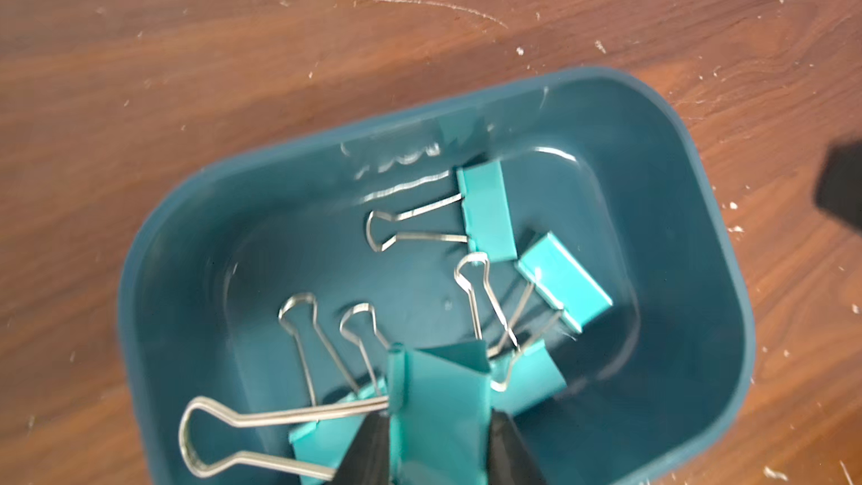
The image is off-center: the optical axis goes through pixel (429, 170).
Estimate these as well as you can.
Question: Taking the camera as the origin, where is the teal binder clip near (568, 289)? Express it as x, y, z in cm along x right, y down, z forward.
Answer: (7.8, 4.8, 21.6)

